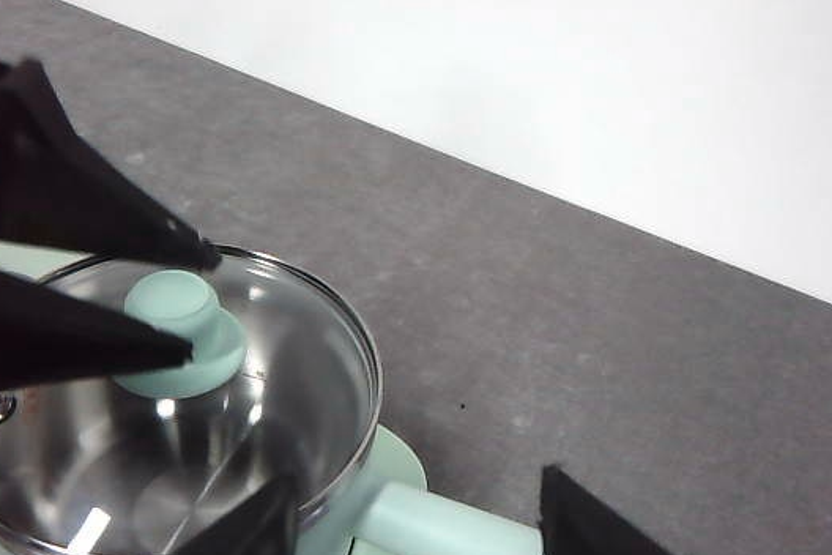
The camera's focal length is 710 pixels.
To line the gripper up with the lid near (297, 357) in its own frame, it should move 5.4 centimetres left and 5.7 centimetres down.
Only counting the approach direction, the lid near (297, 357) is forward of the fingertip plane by 18.6 centimetres.
